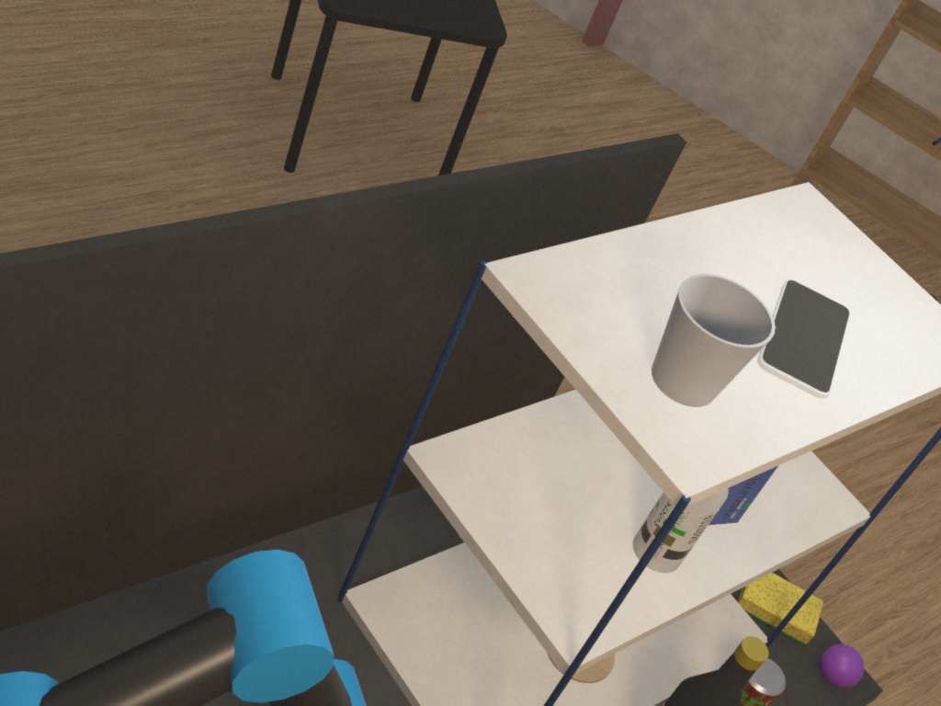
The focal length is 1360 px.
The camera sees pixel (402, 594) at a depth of 1.66 m.
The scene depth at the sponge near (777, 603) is 1.83 m.
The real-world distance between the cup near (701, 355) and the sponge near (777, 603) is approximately 0.76 m.
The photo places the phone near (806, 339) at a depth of 1.34 m.
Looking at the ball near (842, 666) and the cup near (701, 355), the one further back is the ball.
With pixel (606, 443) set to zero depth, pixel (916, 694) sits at 1.14 m.
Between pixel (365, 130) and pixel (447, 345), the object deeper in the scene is pixel (365, 130).
